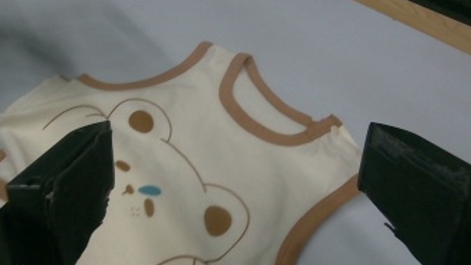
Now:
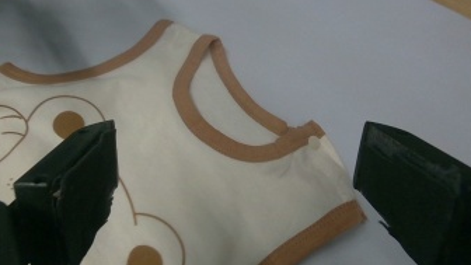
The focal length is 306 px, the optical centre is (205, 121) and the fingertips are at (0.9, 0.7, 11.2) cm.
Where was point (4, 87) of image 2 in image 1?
[86, 92]
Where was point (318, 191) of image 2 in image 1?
[342, 164]
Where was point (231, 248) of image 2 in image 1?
[282, 206]
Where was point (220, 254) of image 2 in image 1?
[275, 210]
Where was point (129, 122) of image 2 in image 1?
[188, 119]
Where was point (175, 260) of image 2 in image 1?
[241, 214]
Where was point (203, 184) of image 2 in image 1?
[253, 162]
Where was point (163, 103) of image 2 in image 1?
[212, 104]
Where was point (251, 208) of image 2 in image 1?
[292, 178]
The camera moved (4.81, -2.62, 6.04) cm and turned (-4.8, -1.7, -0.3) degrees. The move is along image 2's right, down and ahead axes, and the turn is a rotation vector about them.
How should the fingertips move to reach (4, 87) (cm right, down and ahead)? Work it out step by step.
Match in image 1: (86, 92)
Lens distortion: small
With the camera's turn undone = (86, 92) rotated by (4.8, 1.7, 0.3) degrees = (95, 66)
Parallax in x = 95 - 4 = 91 px
Pixels from centre = 95 - 205 = -110 px
Depth = (focal length * move right - pixels from centre * move ahead) / parallax = (306 * 4.81 - (-110) * 6.04) / 91 = (1471.86 - (-664.4)) / 91 = 2136.26 / 91 = 23.5 cm
Right of the camera = (x - centre x) * depth / focal length = (4 - 205) * 23.5 / 306 = -15.4 cm
Down from the camera = (y - centre y) * depth / focal length = (87 - 121) * 23.5 / 306 = -2.6 cm
Offset = (right, down, depth) - fingertips = (-15.4, -2.6, 23.5) - (0.9, 0.7, 11.2) = (-16.3, -3.3, 12.3) cm
Would closing now pinch that exact spot? no
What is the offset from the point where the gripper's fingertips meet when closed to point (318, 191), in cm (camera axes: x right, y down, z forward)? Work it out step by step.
Match in image 1: (342, 164)
Lens distortion: small
With the camera's turn undone = (342, 164) rotated by (4.8, 1.7, 0.3) degrees = (352, 139)
Parallax in y = 139 - 191 = -52 px
Pixels from centre = 139 - 121 = 18 px
Depth = (focal length * move down - pixels from centre * move ahead) / parallax = (306 * (-2.62) - 18 * 6.04) / (-52) = (-801.72 - 108.72) / (-52) = -910.44 / (-52) = 17.5 cm
Right of the camera = (x - centre x) * depth / focal length = (318 - 205) * 17.5 / 306 = 6.5 cm
Down from the camera = (y - centre y) * depth / focal length = (191 - 121) * 17.5 / 306 = 4.0 cm
Offset = (right, down, depth) - fingertips = (6.5, 4.0, 17.5) - (0.9, 0.7, 11.2) = (5.6, 3.3, 6.3) cm
Would closing now pinch that exact spot? no
